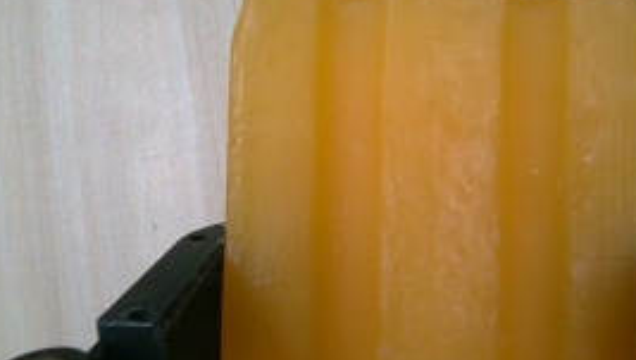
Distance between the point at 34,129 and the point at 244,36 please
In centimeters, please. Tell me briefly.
It's about 12.8cm.
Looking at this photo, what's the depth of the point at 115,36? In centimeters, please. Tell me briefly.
Looks like 18.2cm.
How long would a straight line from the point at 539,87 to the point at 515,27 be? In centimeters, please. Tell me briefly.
Close to 1.0cm.
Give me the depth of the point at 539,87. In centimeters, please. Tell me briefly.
7.7cm.
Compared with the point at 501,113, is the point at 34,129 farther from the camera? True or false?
true
